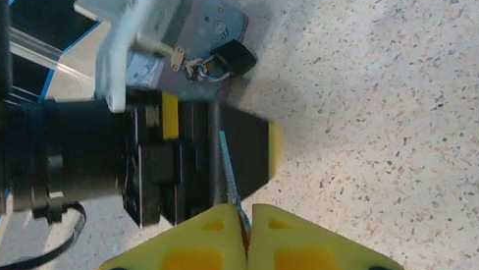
I'm wondering whether the tiny padlock is less wide than 0.046 m.
Options: Yes | No
Yes
